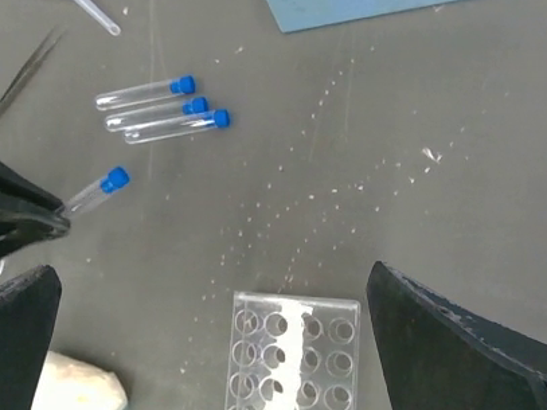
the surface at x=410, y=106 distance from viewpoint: 36.5 centimetres.
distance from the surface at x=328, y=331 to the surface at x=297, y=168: 11.2 centimetres.
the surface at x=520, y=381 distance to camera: 7.9 centimetres.
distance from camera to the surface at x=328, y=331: 34.4 centimetres.
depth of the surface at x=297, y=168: 37.3 centimetres.
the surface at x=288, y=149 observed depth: 37.7 centimetres.
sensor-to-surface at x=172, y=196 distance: 38.9 centimetres.
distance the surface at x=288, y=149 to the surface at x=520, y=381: 30.6 centimetres.
